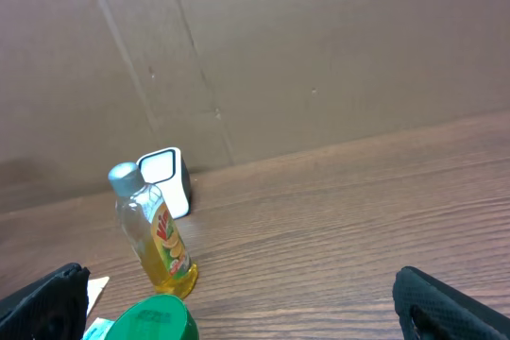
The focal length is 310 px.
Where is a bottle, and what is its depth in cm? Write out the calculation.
Pixel: (144, 218)
Edge pixels: (130, 241), (173, 220)
Size in pixels = sqrt((173 - 130)**2 + (241 - 220)**2) = 48 px
True size ~ 4.9 cm
Depth = focal length * true size / size in pixels = 310 * 4.9 / 48 = 31.6 cm
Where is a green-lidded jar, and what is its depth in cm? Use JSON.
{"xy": [158, 320], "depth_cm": 22.6}
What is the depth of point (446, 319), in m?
0.07
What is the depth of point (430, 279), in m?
0.08
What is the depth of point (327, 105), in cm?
57.9
